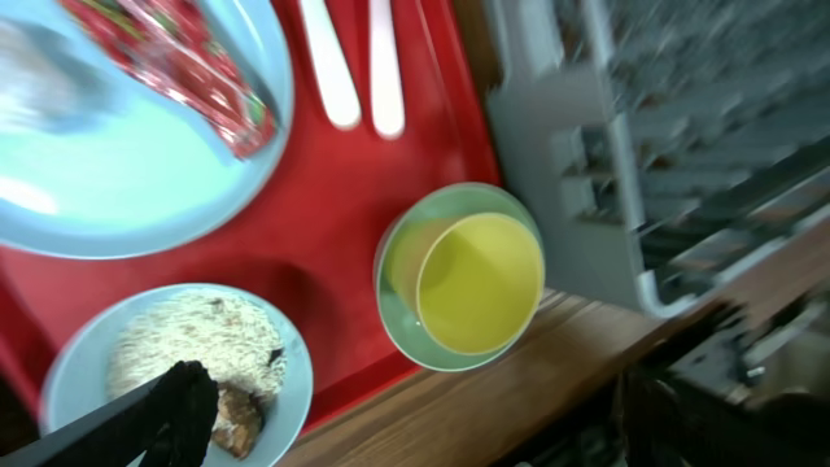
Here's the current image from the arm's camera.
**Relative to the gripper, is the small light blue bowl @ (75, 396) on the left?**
yep

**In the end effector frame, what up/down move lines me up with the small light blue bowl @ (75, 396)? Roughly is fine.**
down 92 mm

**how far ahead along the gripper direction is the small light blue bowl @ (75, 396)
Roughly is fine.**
around 80 mm

